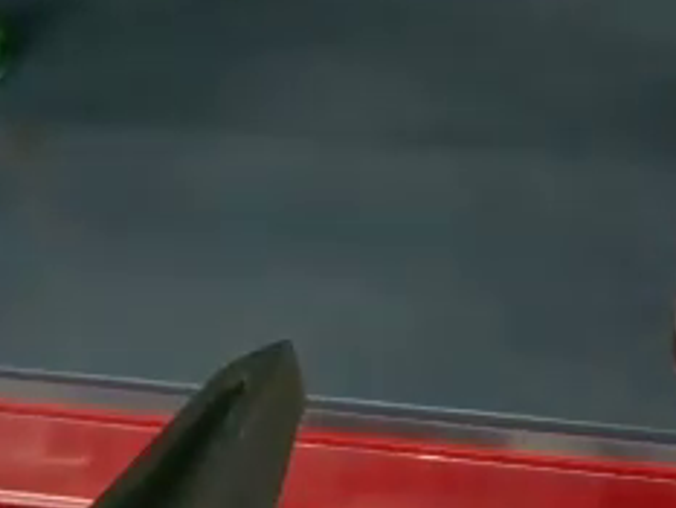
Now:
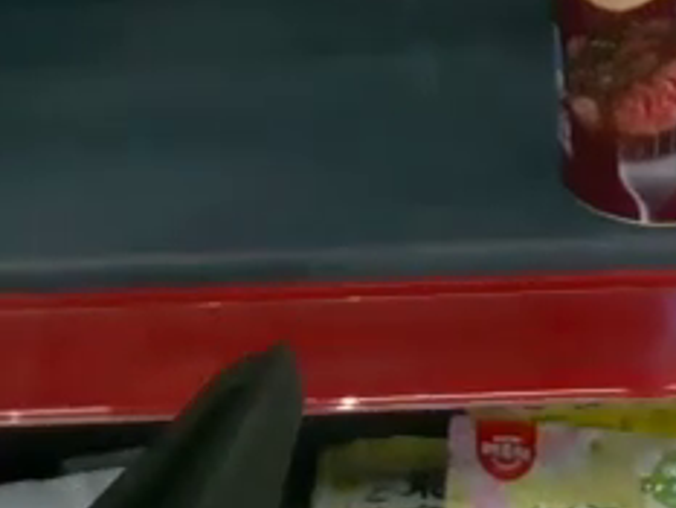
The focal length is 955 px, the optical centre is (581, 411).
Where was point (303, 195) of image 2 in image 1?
[430, 333]
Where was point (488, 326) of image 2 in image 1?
[587, 497]
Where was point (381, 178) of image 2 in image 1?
[503, 321]
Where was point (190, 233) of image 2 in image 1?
[326, 367]
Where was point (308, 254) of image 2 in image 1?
[432, 410]
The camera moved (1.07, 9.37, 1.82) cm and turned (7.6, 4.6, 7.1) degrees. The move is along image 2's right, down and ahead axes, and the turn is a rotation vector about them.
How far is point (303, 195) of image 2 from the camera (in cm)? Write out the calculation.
Match in image 1: (430, 333)
Lens distortion: small
Without the rotation = (430, 333) rotated by (-7.6, -4.6, -7.1) degrees = (350, 484)
Parallax in y = 484 - 195 = 289 px
Pixels from centre = 484 - 411 = 73 px
Depth = (focal length * move down - pixels from centre * move ahead) / parallax = (955 * 9.37 - 73 * 1.82) / 289 = (8948.35 - 132.86) / 289 = 8815.49 / 289 = 30.5 cm
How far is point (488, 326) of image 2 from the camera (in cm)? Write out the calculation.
Match in image 1: (587, 497)
Lens distortion: small
Without the rotation = (587, 497) rotated by (-7.6, -4.6, -7.1) degrees = (528, 630)
Parallax in y = 630 - 326 = 304 px
Pixels from centre = 630 - 411 = 219 px
Depth = (focal length * move down - pixels from centre * move ahead) / parallax = (955 * 9.37 - 219 * 1.82) / 304 = (8948.35 - 398.58) / 304 = 8549.77 / 304 = 28.1 cm
